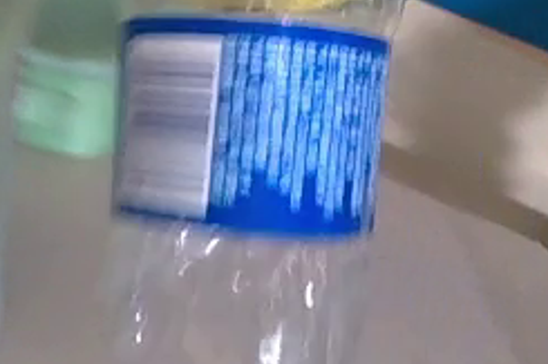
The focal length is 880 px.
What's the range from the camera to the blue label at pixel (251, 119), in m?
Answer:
0.168 meters
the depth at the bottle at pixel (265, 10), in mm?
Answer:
166 millimeters
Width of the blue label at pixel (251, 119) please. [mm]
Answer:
53 millimeters
